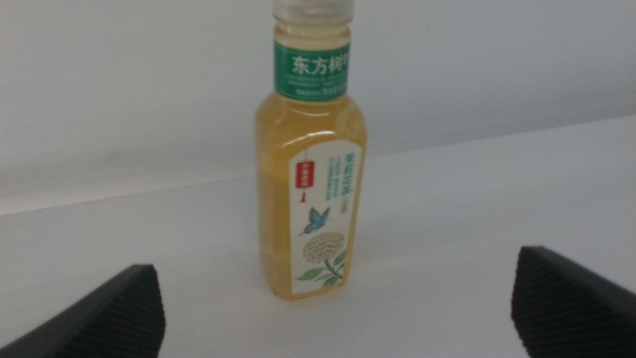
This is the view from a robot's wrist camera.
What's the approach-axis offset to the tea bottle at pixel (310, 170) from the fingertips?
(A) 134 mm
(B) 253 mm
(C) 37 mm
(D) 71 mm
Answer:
A
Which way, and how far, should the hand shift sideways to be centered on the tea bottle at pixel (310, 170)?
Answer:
left 9 mm
